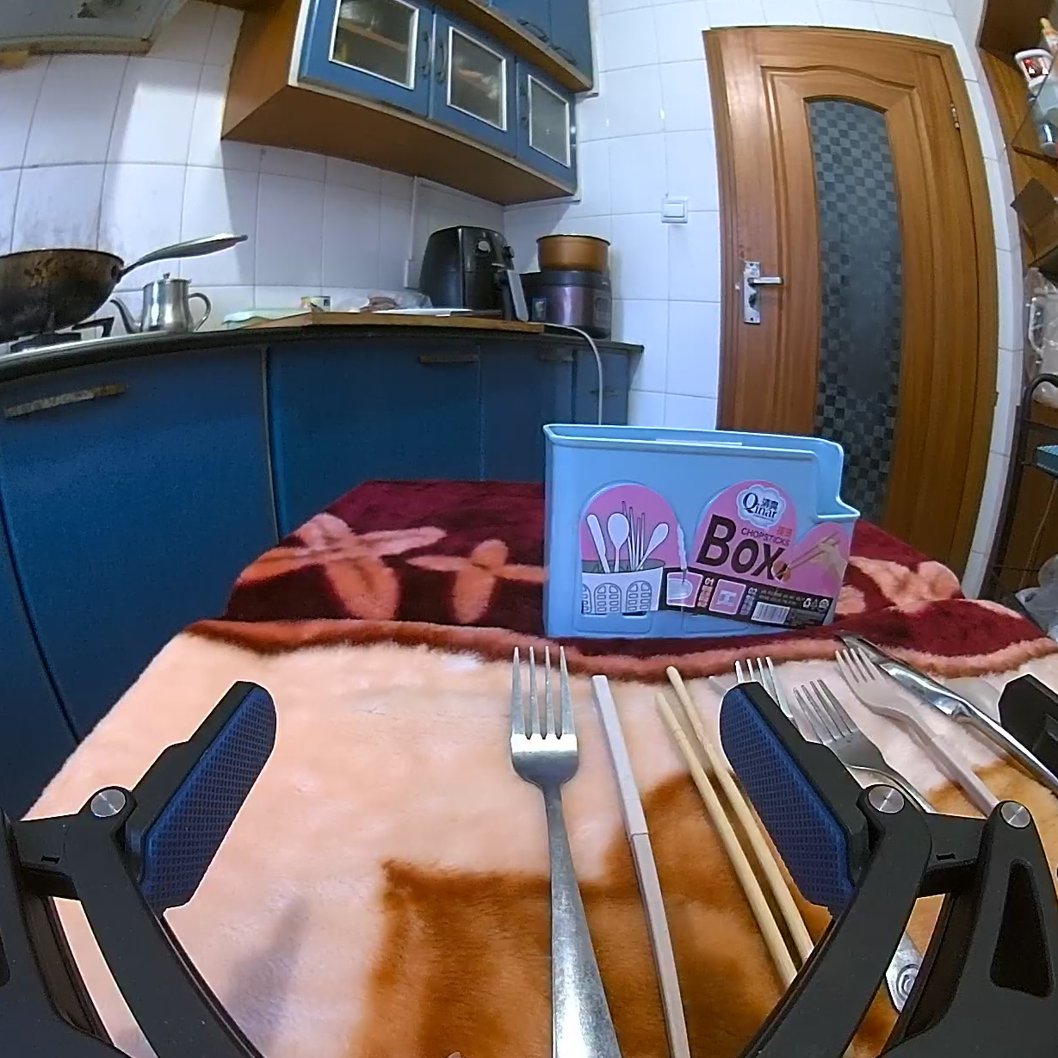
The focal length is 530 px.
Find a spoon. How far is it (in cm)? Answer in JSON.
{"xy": [617, 523], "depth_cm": 26.0}
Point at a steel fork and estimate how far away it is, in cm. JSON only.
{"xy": [541, 733], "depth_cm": 19.9}
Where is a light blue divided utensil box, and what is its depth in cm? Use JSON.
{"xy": [670, 531], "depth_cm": 25.9}
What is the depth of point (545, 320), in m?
1.444
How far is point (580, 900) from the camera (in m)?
0.127
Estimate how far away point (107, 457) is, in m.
0.481
